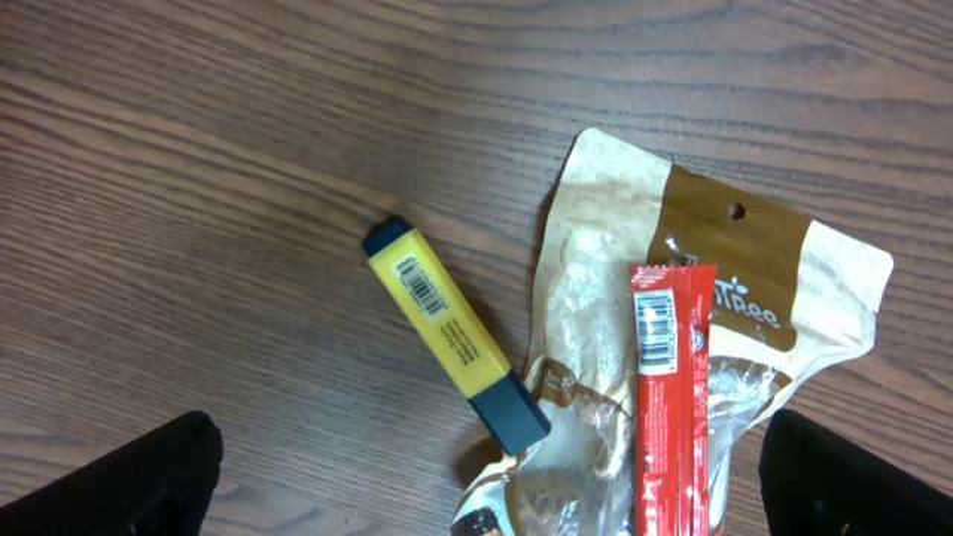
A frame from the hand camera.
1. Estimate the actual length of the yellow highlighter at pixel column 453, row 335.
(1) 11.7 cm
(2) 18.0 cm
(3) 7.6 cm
1
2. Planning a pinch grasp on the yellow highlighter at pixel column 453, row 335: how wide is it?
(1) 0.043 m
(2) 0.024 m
2
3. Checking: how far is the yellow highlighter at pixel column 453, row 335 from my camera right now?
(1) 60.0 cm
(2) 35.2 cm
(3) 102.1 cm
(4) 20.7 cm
4
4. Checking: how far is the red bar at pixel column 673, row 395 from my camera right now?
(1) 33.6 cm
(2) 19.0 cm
2
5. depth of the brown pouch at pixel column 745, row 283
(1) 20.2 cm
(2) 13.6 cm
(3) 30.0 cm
1
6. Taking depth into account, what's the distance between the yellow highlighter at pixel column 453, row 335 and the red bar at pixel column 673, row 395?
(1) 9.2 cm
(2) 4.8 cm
1
